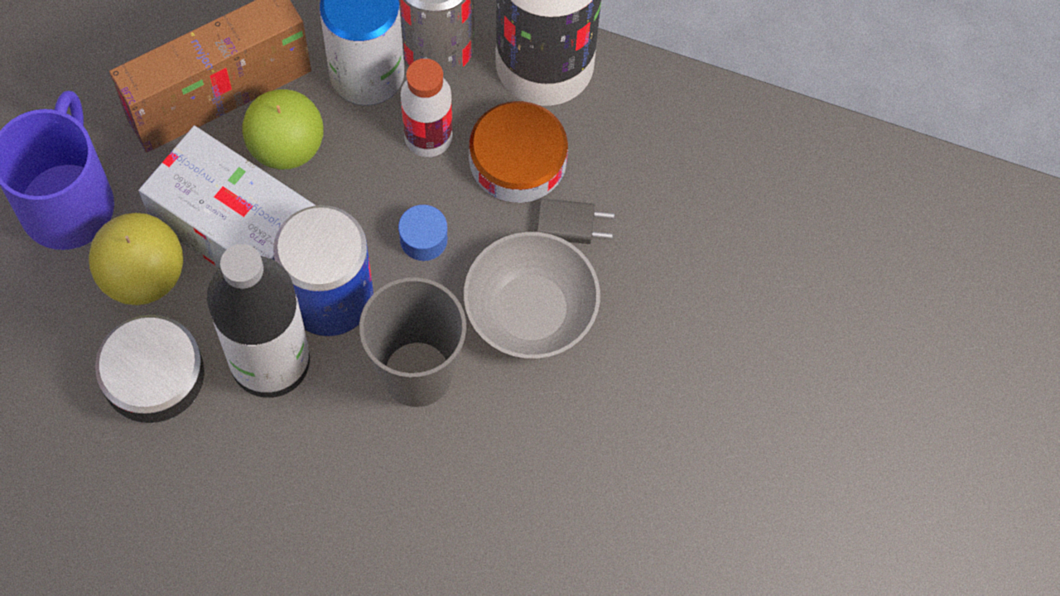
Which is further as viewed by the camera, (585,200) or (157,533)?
(585,200)

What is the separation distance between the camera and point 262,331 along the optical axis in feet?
4.75

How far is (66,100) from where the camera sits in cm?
158.6

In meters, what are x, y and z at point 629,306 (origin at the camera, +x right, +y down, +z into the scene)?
(0.085, 0.007, 1.623)

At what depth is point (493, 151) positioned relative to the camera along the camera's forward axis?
1.64 meters

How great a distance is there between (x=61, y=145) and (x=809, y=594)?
0.73 metres

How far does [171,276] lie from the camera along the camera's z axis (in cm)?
157.6

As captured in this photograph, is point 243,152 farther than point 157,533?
Yes

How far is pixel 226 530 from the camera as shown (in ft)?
5.06

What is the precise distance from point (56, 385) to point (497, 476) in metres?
0.37

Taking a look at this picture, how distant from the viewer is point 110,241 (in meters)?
1.56

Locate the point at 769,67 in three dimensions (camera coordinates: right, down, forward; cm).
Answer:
(33.3, -32.0, 266.0)

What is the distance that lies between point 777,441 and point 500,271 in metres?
0.27

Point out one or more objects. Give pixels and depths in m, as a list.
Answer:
- bottle (258, 323): 1.443 m

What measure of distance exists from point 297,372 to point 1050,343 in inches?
24.91

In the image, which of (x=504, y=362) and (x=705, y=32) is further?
(x=705, y=32)

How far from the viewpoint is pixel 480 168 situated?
5.350ft

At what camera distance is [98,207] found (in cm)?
160.3
